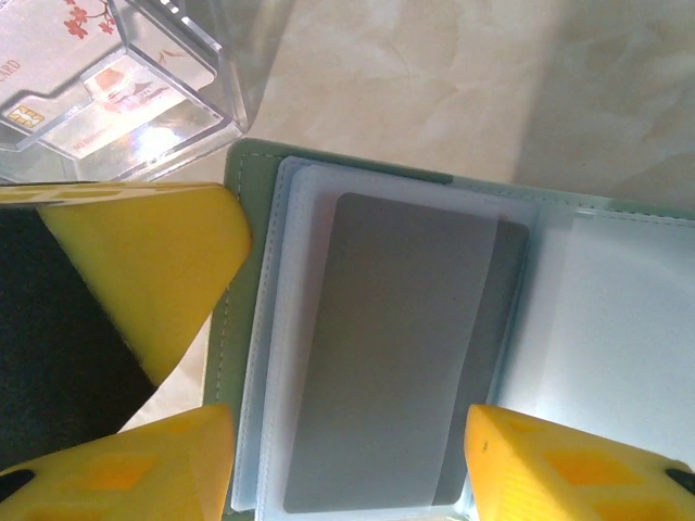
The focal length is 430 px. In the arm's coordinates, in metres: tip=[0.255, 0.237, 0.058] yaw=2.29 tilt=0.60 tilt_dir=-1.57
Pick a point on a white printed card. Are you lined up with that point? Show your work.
White printed card: at (65, 92)
Where the gripper would land, going straight down: (377, 402)
Error right in the image ≈ -0.125 m
Error up in the image ≈ 0.094 m
Image right, in the arm's axes = (cos(yaw), sin(yaw)) = (cos(2.29), sin(2.29)) = (-0.659, 0.752)
Image up, in the arm's axes = (-sin(yaw), cos(yaw)) = (-0.752, -0.659)
Move = error right * image right + error up * image up = -0.125 * (-0.659, 0.752) + 0.094 * (-0.752, -0.659) = (0.012, -0.156) m
New position = tip + move = (0.255, 0.237) + (0.012, -0.156) = (0.267, 0.081) m
Distance to move = sqrt(0.012^2 + (-0.156)^2) = 0.156 m
Lined up (within 0.02 m)? 0.156 >= 0.02, so no
